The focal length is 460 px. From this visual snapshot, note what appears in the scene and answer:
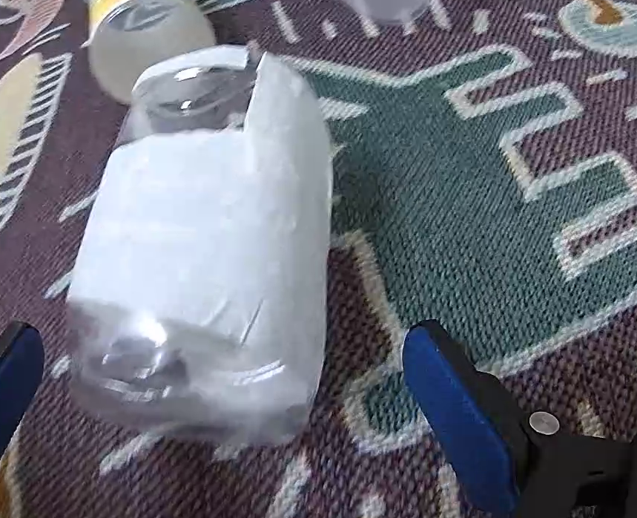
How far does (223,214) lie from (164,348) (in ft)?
0.102

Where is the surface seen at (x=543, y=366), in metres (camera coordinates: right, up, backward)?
(0.067, -0.032, -0.120)

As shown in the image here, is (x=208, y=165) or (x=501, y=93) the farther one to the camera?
(x=501, y=93)

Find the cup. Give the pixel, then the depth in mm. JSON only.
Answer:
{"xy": [206, 259], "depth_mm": 92}

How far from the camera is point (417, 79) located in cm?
18.9

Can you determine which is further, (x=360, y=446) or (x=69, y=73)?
(x=69, y=73)

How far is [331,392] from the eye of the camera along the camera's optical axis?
0.428ft

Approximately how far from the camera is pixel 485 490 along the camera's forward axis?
7.7 centimetres

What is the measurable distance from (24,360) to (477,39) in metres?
0.223

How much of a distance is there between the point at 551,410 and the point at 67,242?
0.647ft

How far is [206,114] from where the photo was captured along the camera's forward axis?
111mm

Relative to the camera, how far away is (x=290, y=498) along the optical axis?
116 mm

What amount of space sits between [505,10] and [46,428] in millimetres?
283

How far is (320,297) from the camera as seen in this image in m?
0.110

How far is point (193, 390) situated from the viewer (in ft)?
0.301

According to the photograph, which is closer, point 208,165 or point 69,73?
point 208,165

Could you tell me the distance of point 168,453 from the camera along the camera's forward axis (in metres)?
0.128

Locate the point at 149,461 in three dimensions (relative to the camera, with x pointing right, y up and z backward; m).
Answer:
(-0.049, -0.065, -0.127)
